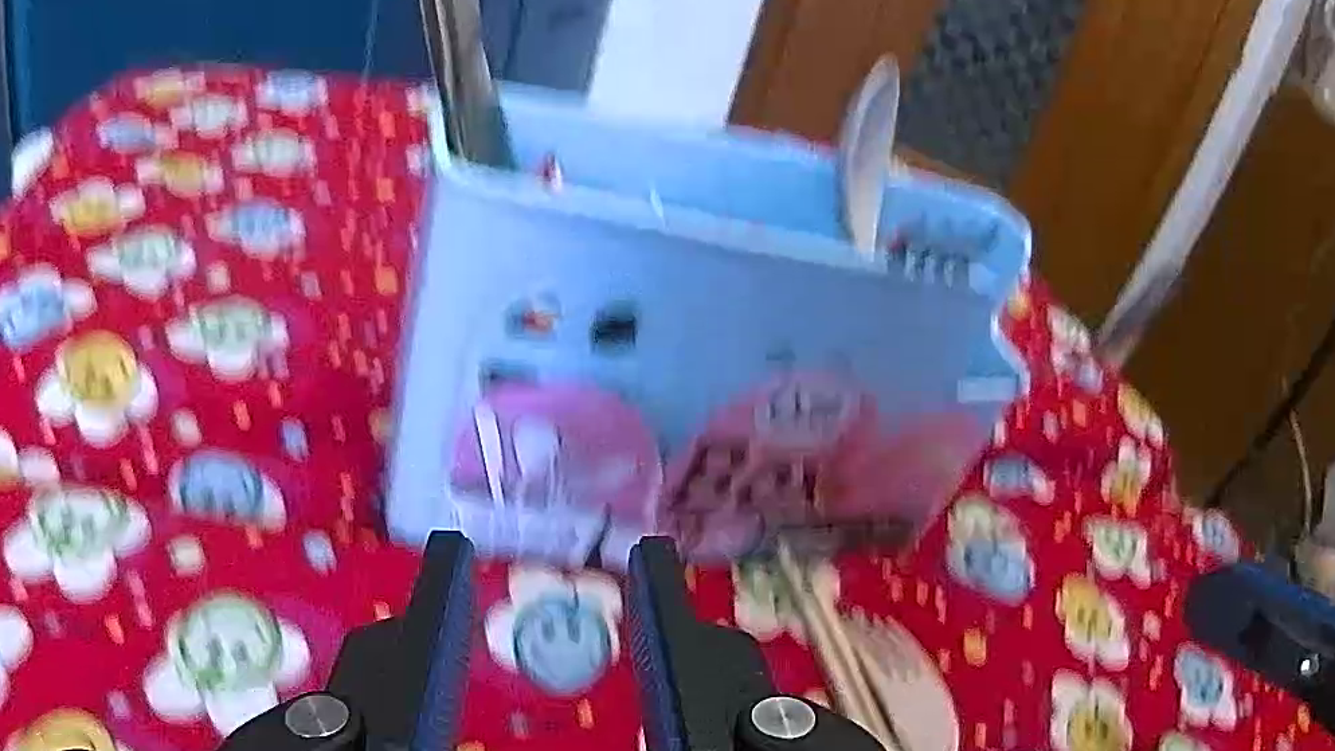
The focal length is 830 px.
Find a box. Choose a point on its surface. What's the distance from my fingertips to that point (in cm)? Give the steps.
Where the fingertips would meet: at (558, 560), depth ≈ 13.1 cm
Box: at (656, 336), depth ≈ 19.0 cm
Ahead = object depth - fingertip depth = 19.0 - 13.1 = 5.9 cm
Right of the fingertips ≈ 2.2 cm
Down from the fingertips ≈ -3.7 cm
Straight-line distance = √(ahead² + right² + down²) = √(5.9² + 2.2² + (-3.7)²) = 7.3 cm
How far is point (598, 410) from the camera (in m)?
0.198
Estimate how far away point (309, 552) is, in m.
0.214
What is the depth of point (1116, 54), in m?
1.166
